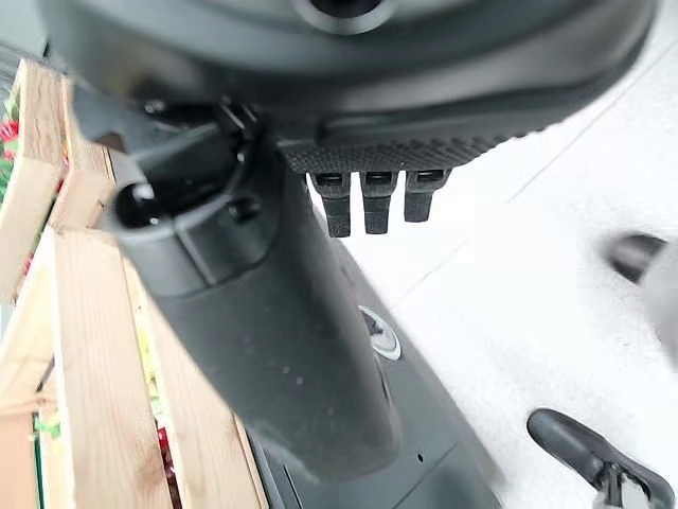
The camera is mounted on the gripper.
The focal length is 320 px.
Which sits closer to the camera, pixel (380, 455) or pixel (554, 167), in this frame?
Pixel (380, 455).
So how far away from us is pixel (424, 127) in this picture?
0.061 m.
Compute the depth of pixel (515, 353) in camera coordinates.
0.547 m.
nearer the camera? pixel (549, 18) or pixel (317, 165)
Pixel (549, 18).
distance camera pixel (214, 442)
0.314 m.
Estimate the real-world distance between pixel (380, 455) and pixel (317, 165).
0.089 m.
